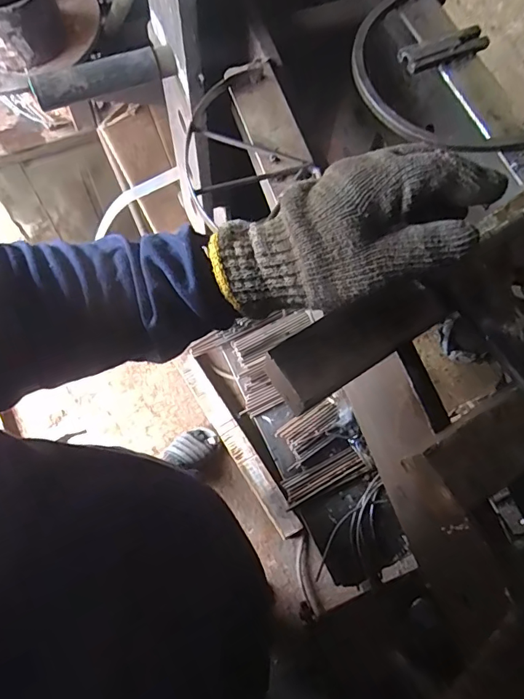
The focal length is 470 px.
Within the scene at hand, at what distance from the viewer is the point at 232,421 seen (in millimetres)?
1305

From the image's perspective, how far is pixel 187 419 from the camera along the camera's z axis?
1.340m

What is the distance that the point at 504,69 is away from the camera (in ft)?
6.241

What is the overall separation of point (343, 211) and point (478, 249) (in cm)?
15.1

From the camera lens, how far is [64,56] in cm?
62.3

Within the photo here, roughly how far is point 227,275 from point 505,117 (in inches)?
14.96

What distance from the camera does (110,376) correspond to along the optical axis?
1380 millimetres

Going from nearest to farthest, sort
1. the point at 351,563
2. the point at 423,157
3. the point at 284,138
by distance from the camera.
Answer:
1. the point at 423,157
2. the point at 284,138
3. the point at 351,563

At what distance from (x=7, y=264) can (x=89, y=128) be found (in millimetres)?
841

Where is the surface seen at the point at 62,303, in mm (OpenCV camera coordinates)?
(-123, -29, 288)

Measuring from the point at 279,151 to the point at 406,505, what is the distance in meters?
0.383

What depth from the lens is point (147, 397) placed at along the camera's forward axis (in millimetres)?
1359

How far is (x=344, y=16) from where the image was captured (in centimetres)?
57.9

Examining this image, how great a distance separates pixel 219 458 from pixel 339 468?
464 millimetres

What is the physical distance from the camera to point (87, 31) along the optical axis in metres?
0.627

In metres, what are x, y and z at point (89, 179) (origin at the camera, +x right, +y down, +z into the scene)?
(-0.399, -0.392, 1.085)

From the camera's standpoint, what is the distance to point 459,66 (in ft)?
1.627

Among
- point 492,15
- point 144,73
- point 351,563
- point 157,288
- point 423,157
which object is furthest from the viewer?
point 492,15

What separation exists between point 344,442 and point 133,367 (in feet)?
2.371

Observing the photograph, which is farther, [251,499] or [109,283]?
[251,499]

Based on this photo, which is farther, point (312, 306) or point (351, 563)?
point (351, 563)

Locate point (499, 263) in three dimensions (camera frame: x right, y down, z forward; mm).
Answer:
(182, -66, 359)
